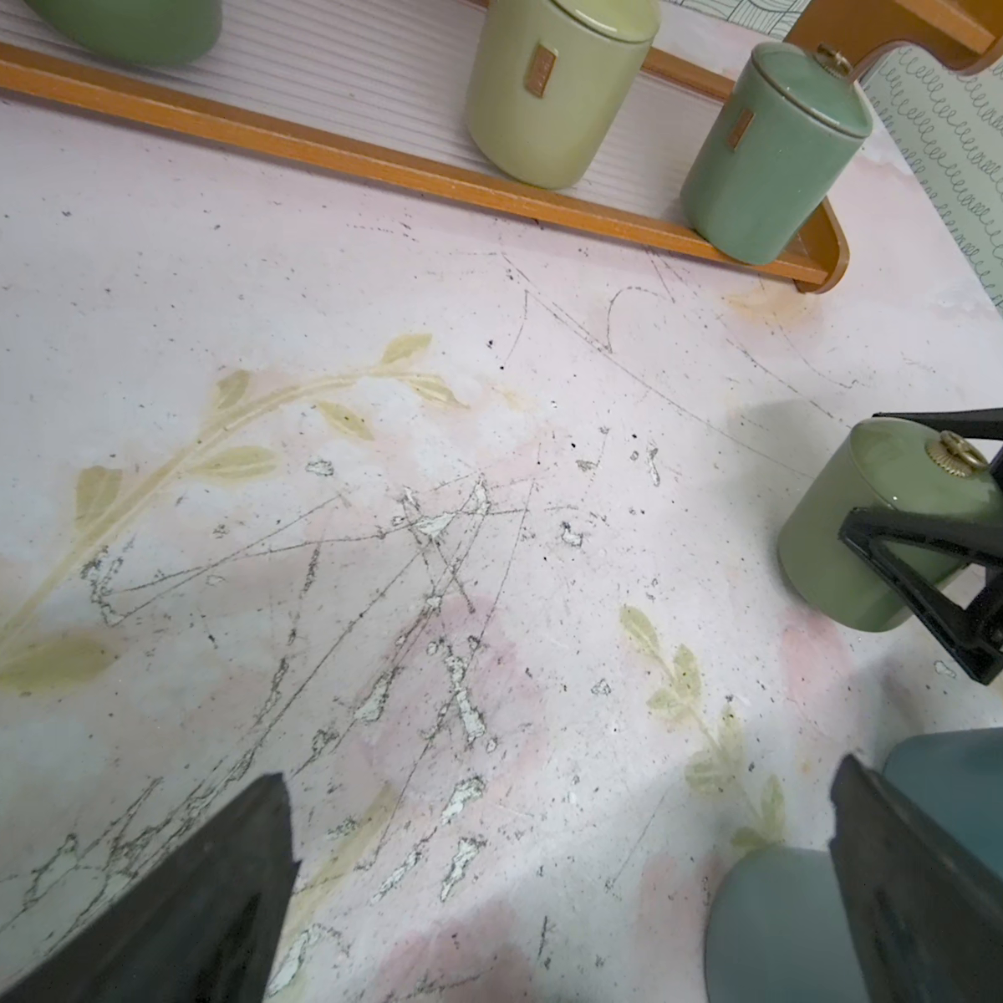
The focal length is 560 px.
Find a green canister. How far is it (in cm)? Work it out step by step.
Position in the image: (791, 127)
Opposite edges: (717, 118), (834, 181)
Size in pixels = √((834 - 717)² + (181 - 118)²) = 133 px
Real size ≈ 7.5 cm
Depth = focal length · real size / size in pixels = 560 · 7.5 / 133 = 31.6 cm
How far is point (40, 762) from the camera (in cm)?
16.1
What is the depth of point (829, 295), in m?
0.448
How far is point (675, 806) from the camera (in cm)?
23.6
